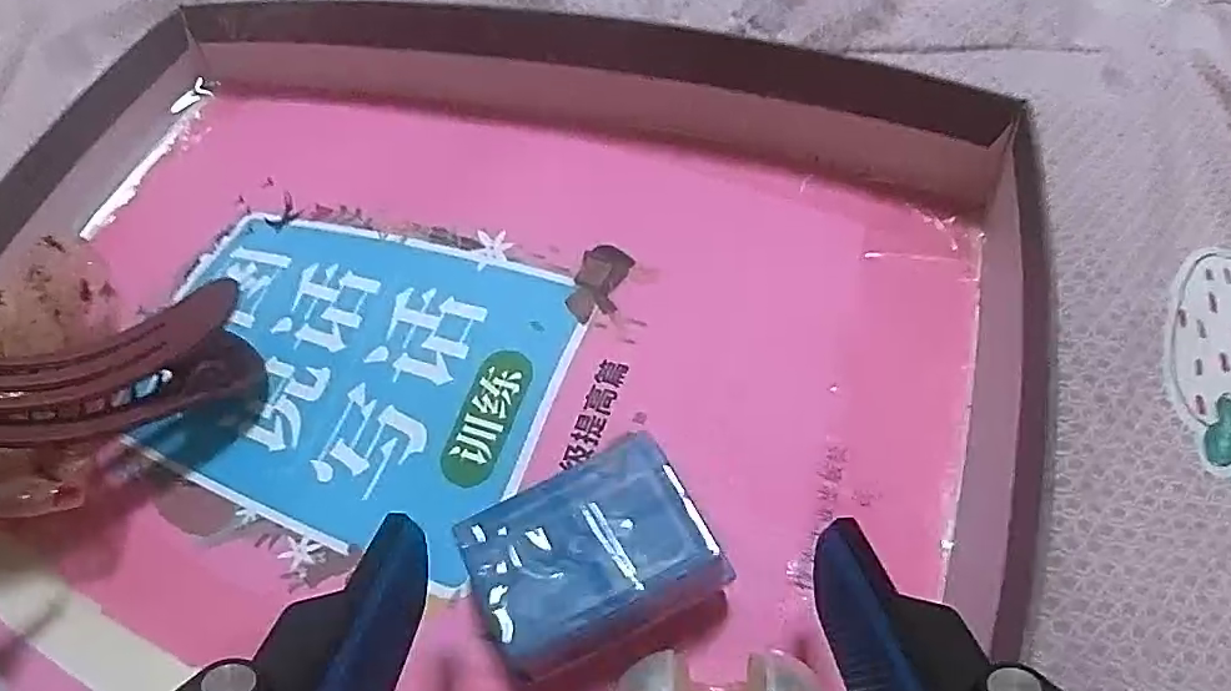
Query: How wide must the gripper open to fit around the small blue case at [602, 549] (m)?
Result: 0.042 meters
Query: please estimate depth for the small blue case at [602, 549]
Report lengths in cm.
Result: 12.9 centimeters
